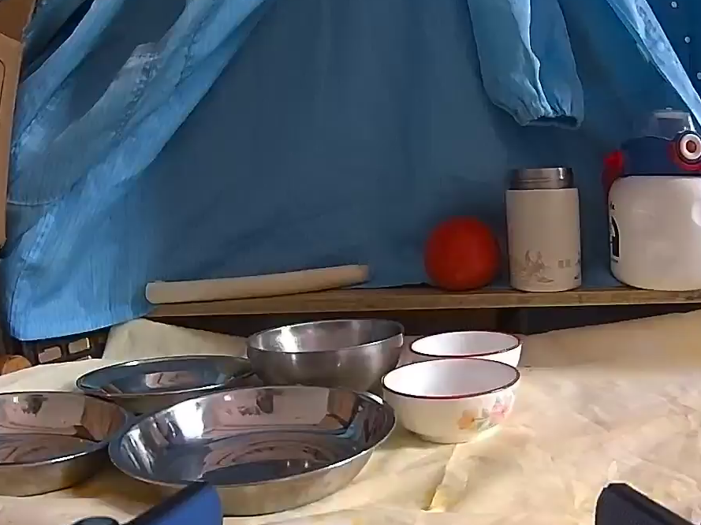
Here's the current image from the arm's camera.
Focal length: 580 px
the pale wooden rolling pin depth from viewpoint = 569 millimeters
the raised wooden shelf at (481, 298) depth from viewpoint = 514 millimeters
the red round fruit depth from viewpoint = 518 millimeters
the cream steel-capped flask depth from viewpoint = 485 millimeters
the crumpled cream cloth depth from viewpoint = 330 millimeters
